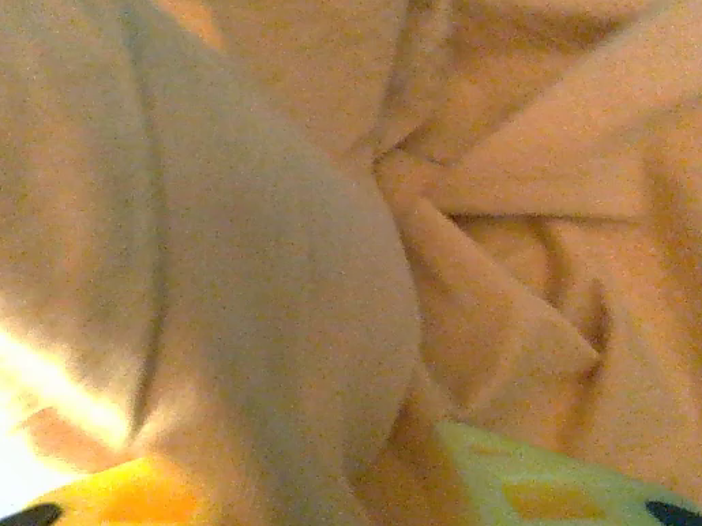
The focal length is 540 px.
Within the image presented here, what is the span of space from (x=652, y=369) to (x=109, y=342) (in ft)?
0.55

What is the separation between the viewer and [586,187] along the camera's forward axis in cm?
16.4

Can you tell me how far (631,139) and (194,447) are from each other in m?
0.15

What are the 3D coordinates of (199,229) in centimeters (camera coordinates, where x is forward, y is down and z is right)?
(6.5, -0.4, -1.9)

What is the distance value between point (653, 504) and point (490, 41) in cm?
17.6

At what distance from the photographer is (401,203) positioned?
0.18 m

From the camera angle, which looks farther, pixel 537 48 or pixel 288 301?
pixel 537 48

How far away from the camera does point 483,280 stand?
0.544 ft

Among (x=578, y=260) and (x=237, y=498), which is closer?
(x=237, y=498)

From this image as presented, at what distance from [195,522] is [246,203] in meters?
0.04

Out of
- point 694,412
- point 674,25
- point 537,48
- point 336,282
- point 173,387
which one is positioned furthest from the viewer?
point 537,48

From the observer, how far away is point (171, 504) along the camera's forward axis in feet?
0.23

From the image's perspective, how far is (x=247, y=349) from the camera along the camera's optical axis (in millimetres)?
71

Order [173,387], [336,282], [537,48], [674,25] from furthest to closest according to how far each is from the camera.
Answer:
[537,48] > [674,25] > [336,282] > [173,387]

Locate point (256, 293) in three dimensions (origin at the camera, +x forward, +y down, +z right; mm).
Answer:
(74, 4, -13)

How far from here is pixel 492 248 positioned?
0.600 feet

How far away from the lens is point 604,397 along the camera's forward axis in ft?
0.56

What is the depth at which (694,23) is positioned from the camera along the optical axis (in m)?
0.14

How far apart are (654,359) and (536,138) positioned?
0.259ft

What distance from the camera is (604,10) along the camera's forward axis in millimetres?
168

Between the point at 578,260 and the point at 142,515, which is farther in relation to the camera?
the point at 578,260

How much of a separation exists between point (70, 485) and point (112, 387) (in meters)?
0.02

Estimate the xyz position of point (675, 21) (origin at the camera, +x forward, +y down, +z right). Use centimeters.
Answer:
(14.7, -6.7, 9.0)
